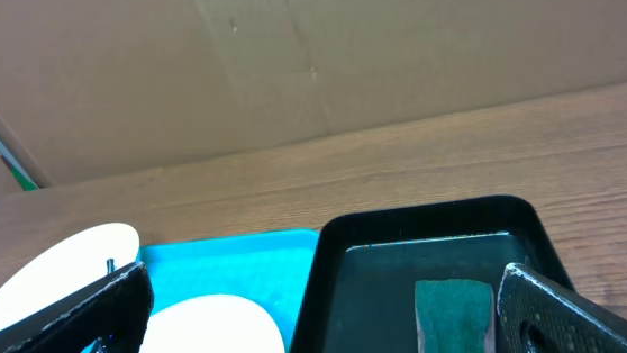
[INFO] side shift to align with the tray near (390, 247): Right by 6.4 cm
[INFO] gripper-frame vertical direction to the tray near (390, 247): Down
